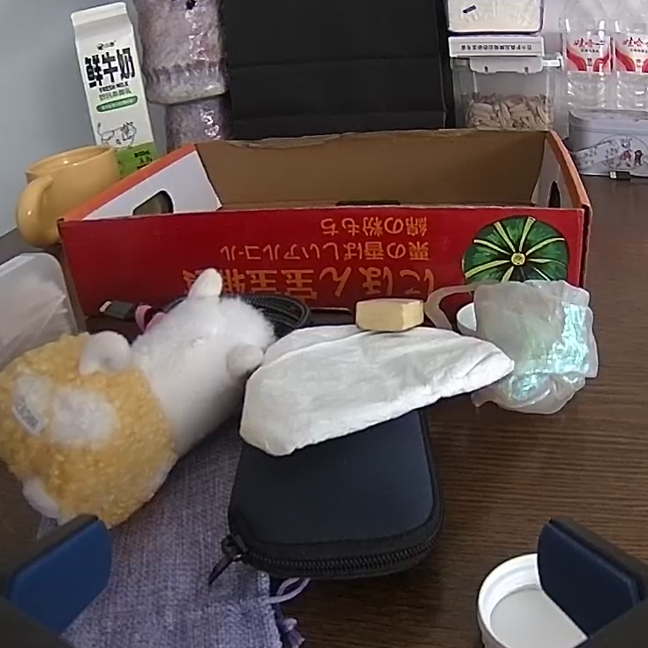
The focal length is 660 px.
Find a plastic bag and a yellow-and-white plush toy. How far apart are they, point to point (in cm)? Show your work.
Plastic bag: pixel (538, 321), depth ≈ 26.6 cm
Yellow-and-white plush toy: pixel (92, 421), depth ≈ 18.5 cm
Difference in the image plane ≈ 16.1 cm
Depth difference = 26.6 - 18.5 = 8.1 cm
Total distance = √(difference in the image plane² + depth difference²) = √(16.1² + 8.1²) = 18.0 cm
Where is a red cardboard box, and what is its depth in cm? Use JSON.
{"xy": [332, 222], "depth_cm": 35.9}
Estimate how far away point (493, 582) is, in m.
0.20
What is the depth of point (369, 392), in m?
0.23
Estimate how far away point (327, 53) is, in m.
0.69
